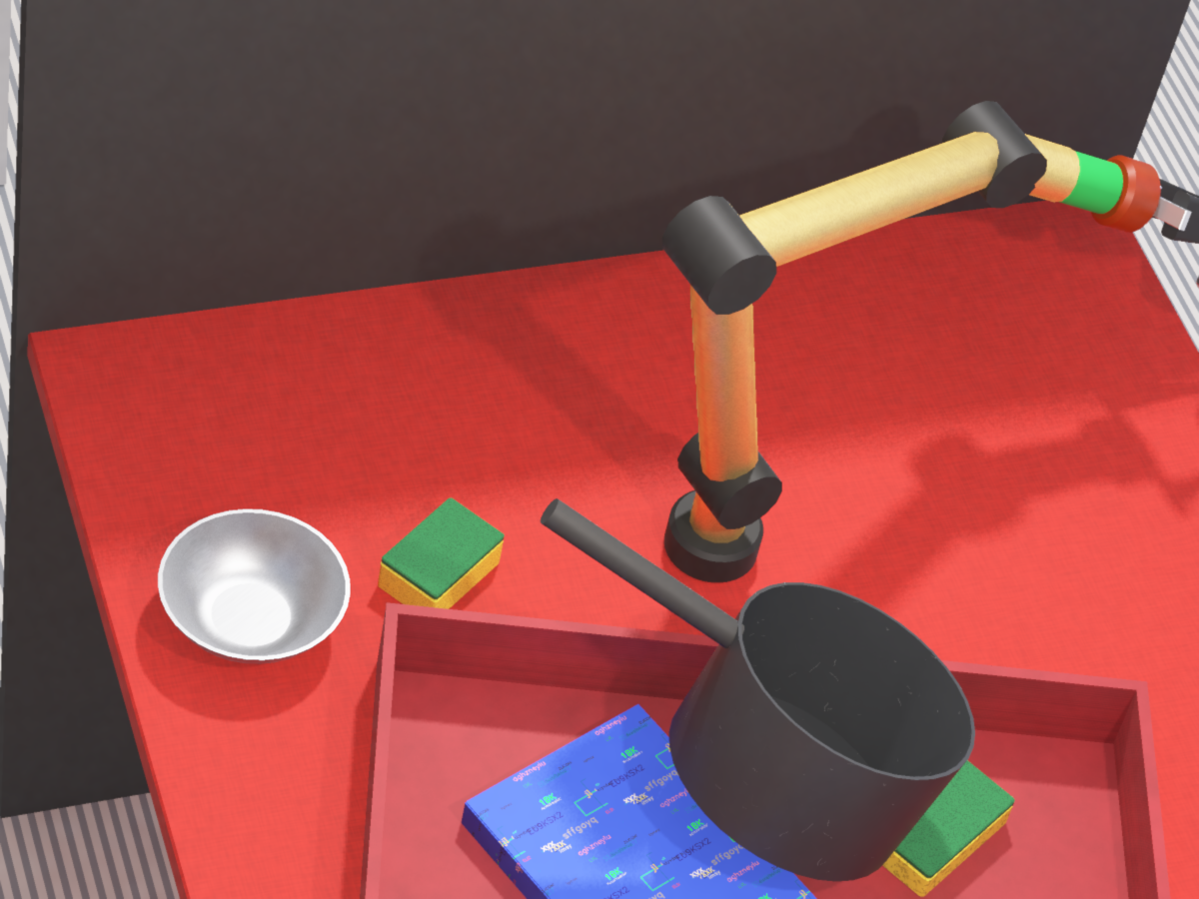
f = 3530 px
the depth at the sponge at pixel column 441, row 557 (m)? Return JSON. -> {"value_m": 2.80}
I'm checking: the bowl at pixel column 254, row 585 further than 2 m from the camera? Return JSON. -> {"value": true}
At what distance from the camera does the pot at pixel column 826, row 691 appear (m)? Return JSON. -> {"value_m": 2.73}
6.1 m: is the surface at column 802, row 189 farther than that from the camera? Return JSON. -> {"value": false}
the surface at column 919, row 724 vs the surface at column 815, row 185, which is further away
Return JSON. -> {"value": "surface at column 815, row 185"}
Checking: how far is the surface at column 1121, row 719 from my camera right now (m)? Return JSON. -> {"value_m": 2.79}
